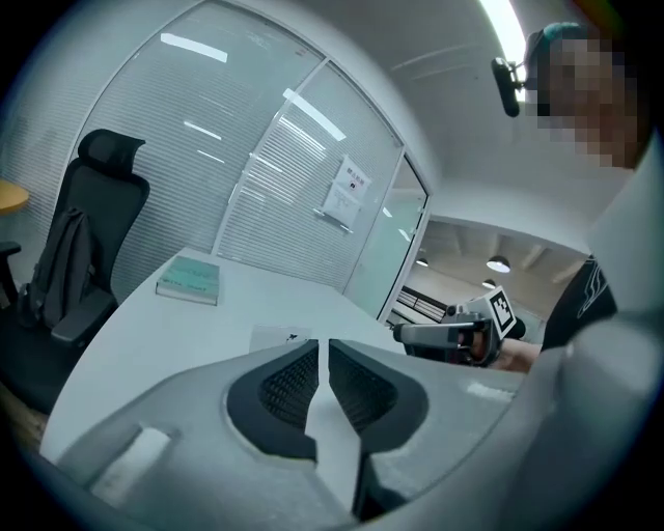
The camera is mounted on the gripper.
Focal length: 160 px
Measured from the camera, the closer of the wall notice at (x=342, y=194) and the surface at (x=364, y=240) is the wall notice at (x=342, y=194).
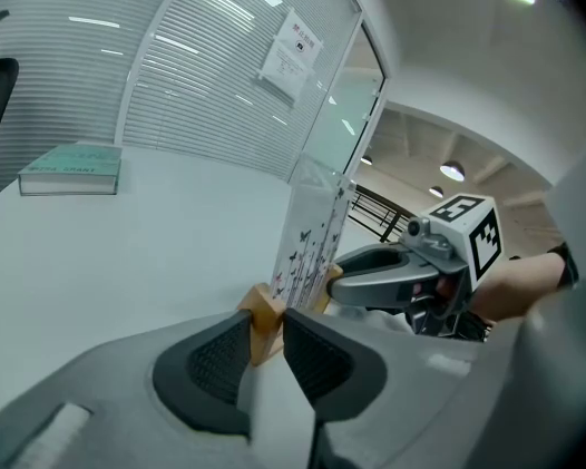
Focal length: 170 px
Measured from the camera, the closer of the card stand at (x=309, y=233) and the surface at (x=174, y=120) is the card stand at (x=309, y=233).
